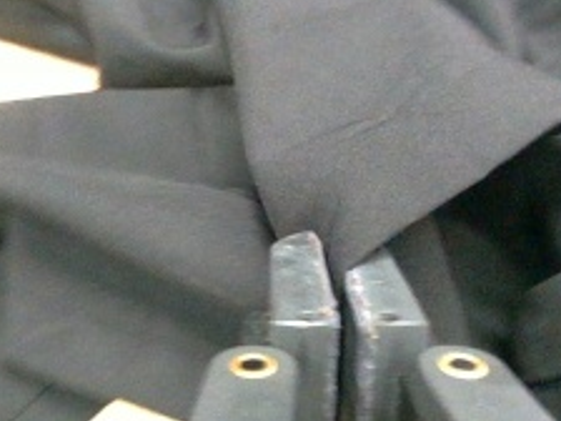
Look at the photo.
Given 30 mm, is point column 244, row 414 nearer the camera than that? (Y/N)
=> N
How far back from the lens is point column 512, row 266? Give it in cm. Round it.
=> about 15 cm
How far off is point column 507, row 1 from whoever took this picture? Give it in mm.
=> about 232 mm
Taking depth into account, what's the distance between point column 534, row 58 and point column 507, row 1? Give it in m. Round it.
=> about 0.03 m
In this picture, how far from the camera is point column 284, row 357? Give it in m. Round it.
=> about 0.07 m
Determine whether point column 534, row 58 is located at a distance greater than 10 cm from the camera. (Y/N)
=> Y
